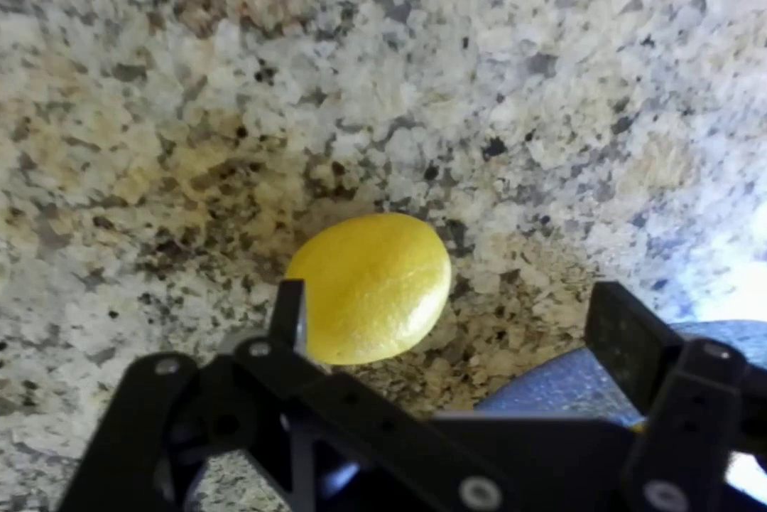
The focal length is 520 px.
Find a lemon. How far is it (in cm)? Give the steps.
Location: (372, 265)
Edges: (354, 218), (392, 356)
Apparent size = √((392 − 354)² + (356 − 218)²) = 143 px
Real size ≈ 5.4 cm
Depth = focal length × real size ÷ apparent size = 520 × 5.4 ÷ 143 = 19.6 cm
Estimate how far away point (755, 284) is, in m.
0.283
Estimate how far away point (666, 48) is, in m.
0.212
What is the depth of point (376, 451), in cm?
7.9
